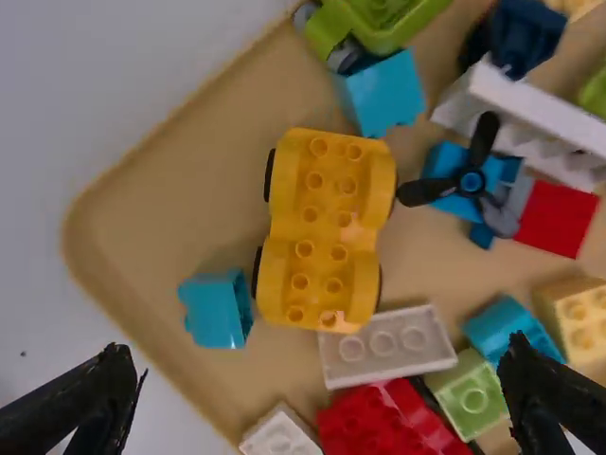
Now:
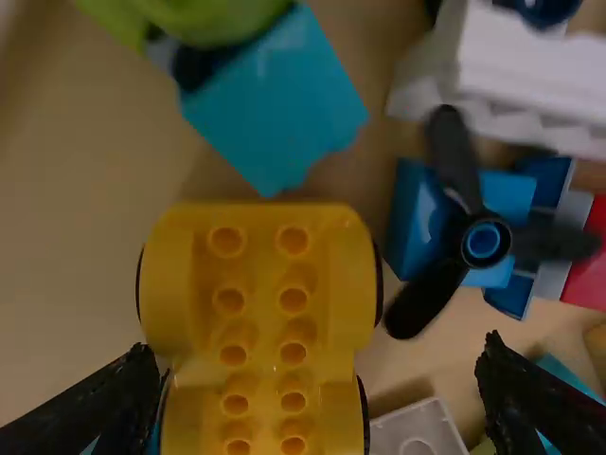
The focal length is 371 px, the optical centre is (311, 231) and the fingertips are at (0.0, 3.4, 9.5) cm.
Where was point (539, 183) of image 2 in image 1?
[505, 171]
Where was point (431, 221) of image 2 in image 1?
[445, 171]
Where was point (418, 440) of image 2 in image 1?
[416, 329]
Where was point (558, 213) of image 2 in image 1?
[513, 187]
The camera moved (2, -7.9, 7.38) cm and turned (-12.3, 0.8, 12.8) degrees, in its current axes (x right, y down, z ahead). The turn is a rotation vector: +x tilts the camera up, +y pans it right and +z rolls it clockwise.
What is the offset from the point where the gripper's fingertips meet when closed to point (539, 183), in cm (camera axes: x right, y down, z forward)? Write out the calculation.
Match in image 1: (505, 171)
Lens distortion: small
With the camera's turn undone = (505, 171) rotated by (12.3, -0.8, -12.8) degrees = (484, 41)
Disparity in y = 41 - 183 = -142 px
Pixels from centre = 41 - 231 = -190 px
Depth = (focal length * move down - pixels from centre * move ahead) / disparity = (371 * (-7.9) - (-190) * 7.38) / (-142) = (-2930.9 - (-1402.2)) / (-142) = -1528.7 / (-142) = 10.8 cm
Right of the camera = (x - centre x) * depth / focal length = (539 - 311) * 10.8 / 371 = 6.6 cm
Down from the camera = (y - centre y) * depth / focal length = (183 - 231) * 10.8 / 371 = -1.4 cm
Offset = (right, down, depth) - fingertips = (6.6, -1.4, 10.8) - (0.0, 3.4, 9.5) = (6.6, -4.8, 1.3) cm
Between the fingers? no
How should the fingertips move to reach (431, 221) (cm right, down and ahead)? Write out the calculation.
Match in image 1: (445, 171)
Lens distortion: small
With the camera's turn undone = (445, 171) rotated by (12.3, -0.8, -12.8) degrees = (421, 56)
Disparity in y = 56 - 221 = -165 px
Pixels from centre = 56 - 231 = -175 px
Depth = (focal length * move down - pixels from centre * move ahead) / disparity = (371 * (-7.9) - (-175) * 7.38) / (-165) = (-2930.9 - (-1291.5)) / (-165) = -1639.4 / (-165) = 9.9 cm
Right of the camera = (x - centre x) * depth / focal length = (431 - 311) * 9.9 / 371 = 3.2 cm
Down from the camera = (y - centre y) * depth / focal length = (221 - 231) * 9.9 / 371 = -0.3 cm
Offset = (right, down, depth) - fingertips = (3.2, -0.3, 9.9) - (0.0, 3.4, 9.5) = (3.2, -3.7, 0.4) cm
Between the fingers? no
